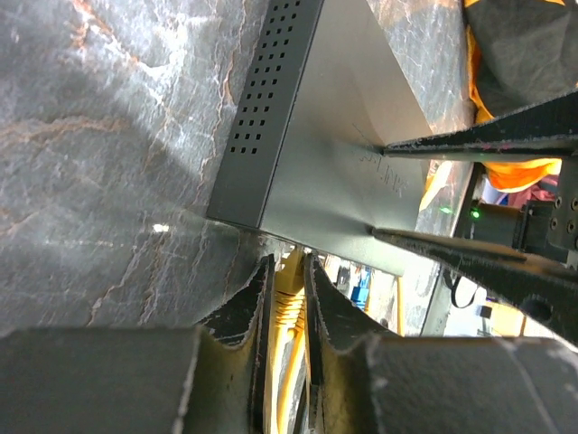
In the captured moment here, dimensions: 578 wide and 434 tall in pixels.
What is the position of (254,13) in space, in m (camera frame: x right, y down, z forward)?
(-0.014, -0.074, 0.126)

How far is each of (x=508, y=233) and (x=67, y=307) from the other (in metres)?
0.500

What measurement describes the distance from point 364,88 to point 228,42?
61mm

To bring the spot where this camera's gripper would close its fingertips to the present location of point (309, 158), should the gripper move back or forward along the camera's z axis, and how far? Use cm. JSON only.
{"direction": "back", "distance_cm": 2.5}

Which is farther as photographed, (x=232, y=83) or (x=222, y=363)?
(x=232, y=83)

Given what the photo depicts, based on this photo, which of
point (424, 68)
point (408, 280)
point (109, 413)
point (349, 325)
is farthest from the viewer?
point (408, 280)

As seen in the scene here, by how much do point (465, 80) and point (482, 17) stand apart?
7.2cm

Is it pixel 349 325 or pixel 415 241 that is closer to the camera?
pixel 349 325

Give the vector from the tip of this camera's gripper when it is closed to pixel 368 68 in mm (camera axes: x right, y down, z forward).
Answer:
(33, -82, 0)

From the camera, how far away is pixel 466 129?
0.138 metres

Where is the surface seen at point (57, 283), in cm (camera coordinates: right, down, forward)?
(-5.9, 1.6, 8.8)

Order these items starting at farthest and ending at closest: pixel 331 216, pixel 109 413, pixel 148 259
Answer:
pixel 331 216, pixel 148 259, pixel 109 413

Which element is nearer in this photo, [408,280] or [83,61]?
[83,61]

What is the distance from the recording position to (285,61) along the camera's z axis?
0.118 meters

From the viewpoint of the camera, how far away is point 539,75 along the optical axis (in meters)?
0.355

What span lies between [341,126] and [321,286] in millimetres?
66

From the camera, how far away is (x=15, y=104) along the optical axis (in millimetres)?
75

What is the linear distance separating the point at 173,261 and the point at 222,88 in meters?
0.060

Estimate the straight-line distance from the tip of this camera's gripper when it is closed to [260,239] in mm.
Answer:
16

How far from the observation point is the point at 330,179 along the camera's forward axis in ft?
0.455

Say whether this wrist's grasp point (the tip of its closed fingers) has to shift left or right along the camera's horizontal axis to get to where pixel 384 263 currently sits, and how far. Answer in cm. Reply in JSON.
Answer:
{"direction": "right", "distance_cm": 5.3}

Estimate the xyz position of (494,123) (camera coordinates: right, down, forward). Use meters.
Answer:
(0.074, -0.035, 0.129)

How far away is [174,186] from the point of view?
111 millimetres

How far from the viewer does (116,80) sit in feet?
0.300

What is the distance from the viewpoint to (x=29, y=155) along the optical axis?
0.079m

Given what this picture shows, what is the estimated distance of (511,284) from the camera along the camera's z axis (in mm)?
121

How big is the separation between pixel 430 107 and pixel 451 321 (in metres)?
0.372
